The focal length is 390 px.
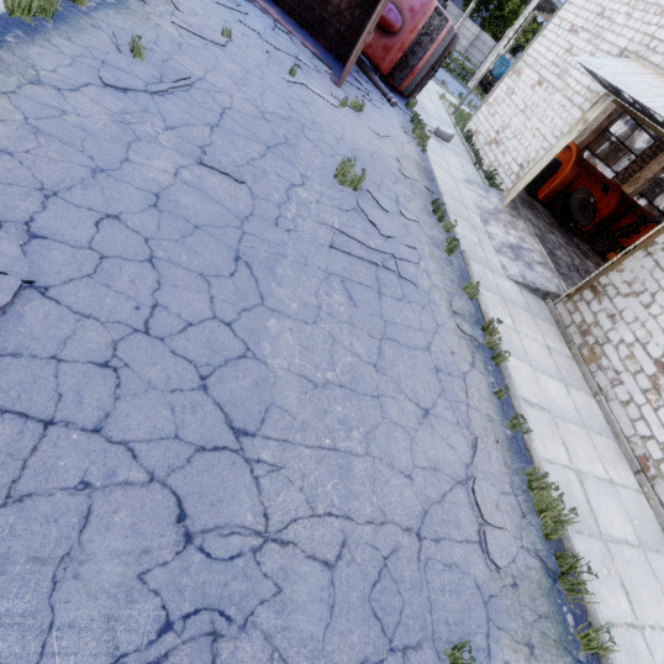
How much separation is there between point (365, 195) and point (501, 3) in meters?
62.5

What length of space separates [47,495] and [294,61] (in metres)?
12.4

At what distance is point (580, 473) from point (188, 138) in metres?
8.18

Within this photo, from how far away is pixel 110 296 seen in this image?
153 inches

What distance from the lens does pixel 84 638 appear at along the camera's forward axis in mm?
2520

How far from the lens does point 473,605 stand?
3.99 m

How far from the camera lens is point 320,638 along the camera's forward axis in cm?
315

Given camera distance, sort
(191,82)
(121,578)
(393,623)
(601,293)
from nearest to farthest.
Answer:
(121,578) → (393,623) → (191,82) → (601,293)

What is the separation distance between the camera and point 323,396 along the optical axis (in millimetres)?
4536

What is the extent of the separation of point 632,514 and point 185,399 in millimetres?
7307

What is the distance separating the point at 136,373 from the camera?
11.8 ft

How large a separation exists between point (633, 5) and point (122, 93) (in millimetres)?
15551

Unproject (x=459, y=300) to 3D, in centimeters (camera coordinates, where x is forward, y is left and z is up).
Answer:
(757, -250, 63)

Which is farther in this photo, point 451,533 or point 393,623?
point 451,533

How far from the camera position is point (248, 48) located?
32.3 ft

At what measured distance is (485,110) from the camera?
56.9ft

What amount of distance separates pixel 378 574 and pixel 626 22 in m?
17.0

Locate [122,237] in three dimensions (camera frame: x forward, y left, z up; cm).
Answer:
(436, 227, 104)

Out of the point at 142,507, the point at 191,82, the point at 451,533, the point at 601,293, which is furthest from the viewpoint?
the point at 601,293

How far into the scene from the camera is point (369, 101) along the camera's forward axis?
1298cm

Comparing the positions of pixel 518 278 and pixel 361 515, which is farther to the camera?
pixel 518 278

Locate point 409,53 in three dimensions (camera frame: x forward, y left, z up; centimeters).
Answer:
(1530, -314, 1130)

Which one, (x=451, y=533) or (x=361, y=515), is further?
(x=451, y=533)
